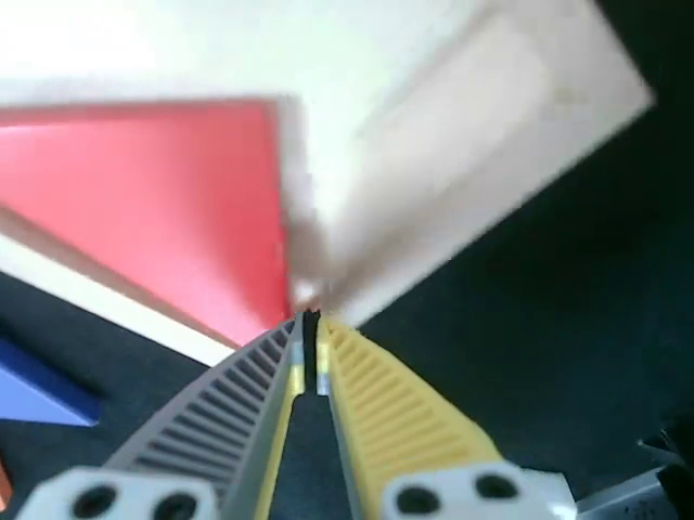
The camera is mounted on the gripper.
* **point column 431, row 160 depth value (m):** 0.105
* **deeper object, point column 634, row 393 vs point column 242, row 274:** point column 634, row 393
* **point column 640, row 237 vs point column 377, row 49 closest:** point column 377, row 49
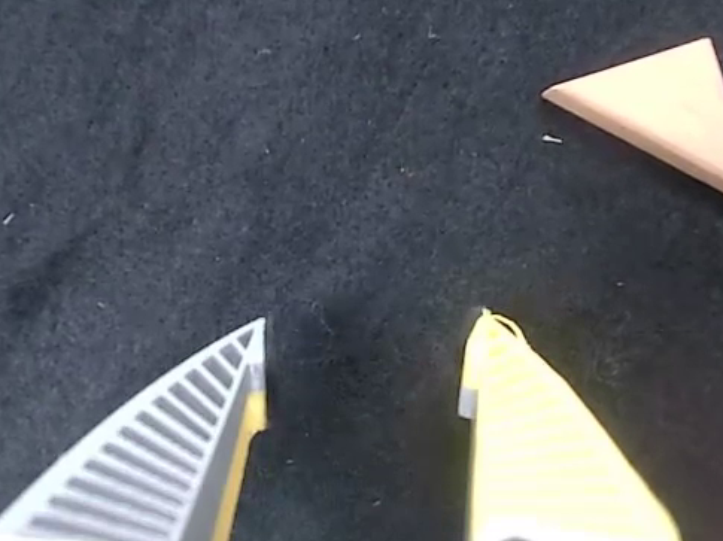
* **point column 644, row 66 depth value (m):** 0.142
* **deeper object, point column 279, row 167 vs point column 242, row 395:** point column 279, row 167
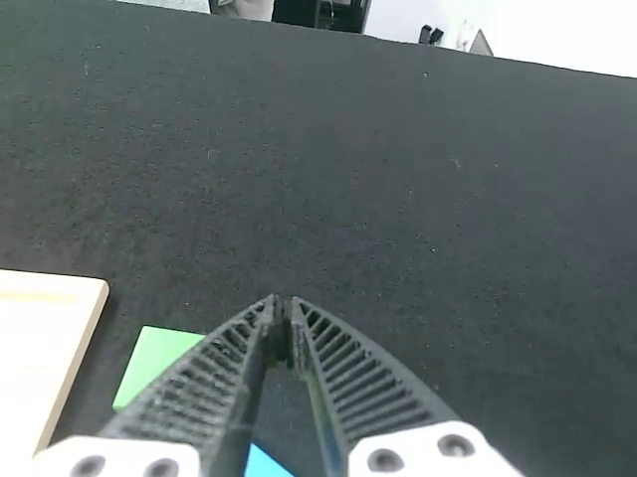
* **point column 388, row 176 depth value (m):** 0.279
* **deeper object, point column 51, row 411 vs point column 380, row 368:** point column 51, row 411
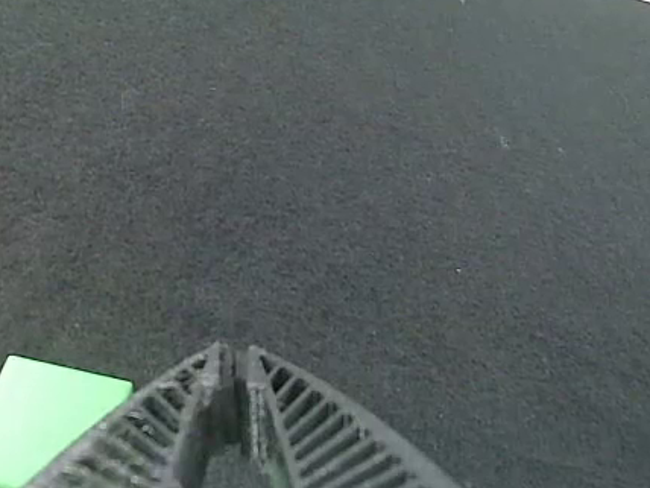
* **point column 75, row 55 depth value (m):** 0.269
